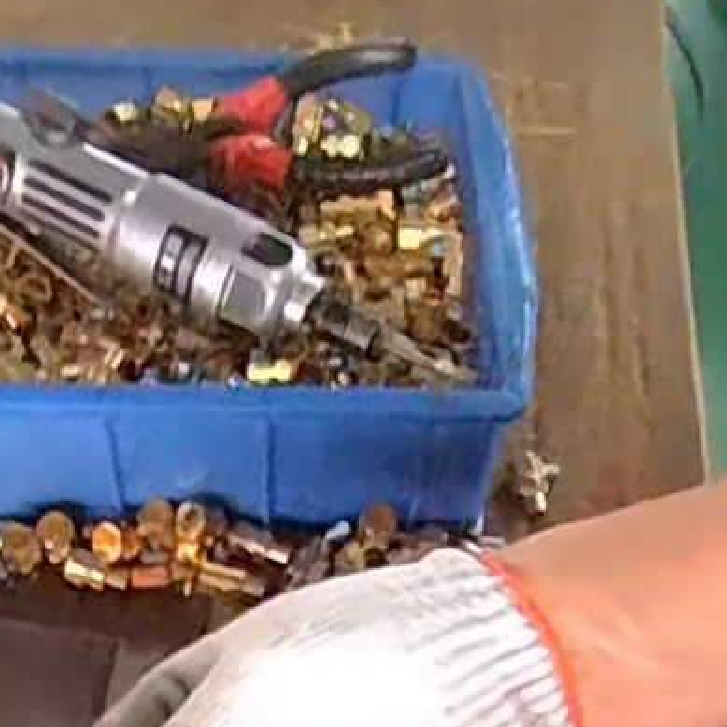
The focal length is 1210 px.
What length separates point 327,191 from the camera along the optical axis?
1.606ft

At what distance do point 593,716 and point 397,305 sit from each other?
0.607ft

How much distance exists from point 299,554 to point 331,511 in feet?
0.079

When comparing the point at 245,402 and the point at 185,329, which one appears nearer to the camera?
the point at 245,402

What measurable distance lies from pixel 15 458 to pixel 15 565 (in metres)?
0.040

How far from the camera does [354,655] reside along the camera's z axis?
11.70 inches

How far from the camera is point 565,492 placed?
0.485 meters

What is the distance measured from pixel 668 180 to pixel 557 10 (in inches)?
7.72

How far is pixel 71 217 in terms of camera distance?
0.448 metres

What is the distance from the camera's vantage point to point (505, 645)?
0.319 metres

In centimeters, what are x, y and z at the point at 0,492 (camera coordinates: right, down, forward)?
(-13.5, 4.8, 43.9)

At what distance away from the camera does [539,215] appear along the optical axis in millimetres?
579

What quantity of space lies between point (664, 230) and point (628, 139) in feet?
0.288

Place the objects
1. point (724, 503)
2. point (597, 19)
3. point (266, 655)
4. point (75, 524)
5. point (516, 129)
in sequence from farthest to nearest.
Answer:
point (597, 19), point (516, 129), point (75, 524), point (724, 503), point (266, 655)

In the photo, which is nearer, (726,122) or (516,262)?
(516,262)

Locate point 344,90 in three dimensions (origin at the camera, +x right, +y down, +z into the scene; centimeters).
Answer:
(-0.8, -11.7, 52.6)

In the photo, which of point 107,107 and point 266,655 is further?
point 107,107

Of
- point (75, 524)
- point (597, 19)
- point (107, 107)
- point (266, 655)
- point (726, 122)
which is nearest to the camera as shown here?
point (266, 655)

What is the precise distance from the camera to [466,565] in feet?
1.080

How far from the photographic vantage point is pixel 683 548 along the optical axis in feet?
1.172

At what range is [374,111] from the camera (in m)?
0.529

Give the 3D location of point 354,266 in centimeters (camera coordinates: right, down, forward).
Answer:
(-0.4, -3.8, 47.4)

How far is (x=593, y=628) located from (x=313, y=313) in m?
0.158
